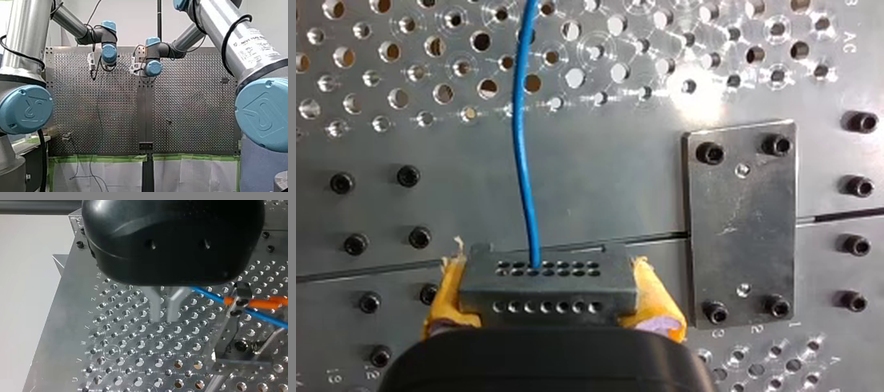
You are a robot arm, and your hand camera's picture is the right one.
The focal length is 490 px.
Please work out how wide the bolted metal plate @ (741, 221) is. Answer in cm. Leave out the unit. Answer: 5.1
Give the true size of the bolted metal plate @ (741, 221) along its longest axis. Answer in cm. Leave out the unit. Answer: 10.0
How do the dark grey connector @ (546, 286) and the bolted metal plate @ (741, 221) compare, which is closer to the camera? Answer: dark grey connector
